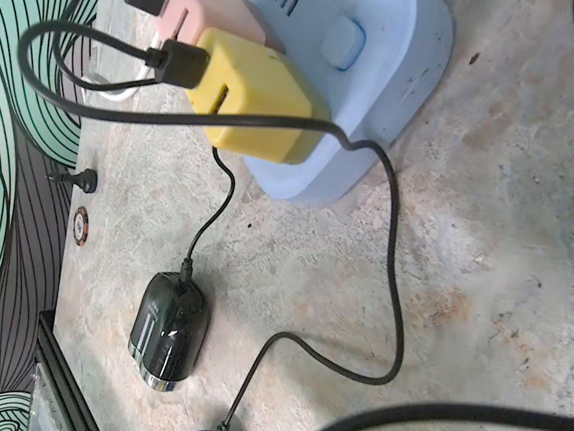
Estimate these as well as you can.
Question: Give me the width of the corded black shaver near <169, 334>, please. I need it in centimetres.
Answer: Something like 4.9 centimetres.

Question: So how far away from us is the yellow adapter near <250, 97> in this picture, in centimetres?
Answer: 15.0 centimetres.

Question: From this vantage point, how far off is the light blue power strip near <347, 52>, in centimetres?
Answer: 16.2 centimetres, roughly.

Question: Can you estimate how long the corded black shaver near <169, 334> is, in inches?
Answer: Somewhere around 3.3 inches.

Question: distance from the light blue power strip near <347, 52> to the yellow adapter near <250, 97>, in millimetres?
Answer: About 43 millimetres apart.

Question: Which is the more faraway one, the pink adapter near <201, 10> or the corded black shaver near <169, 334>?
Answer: The corded black shaver is further away.

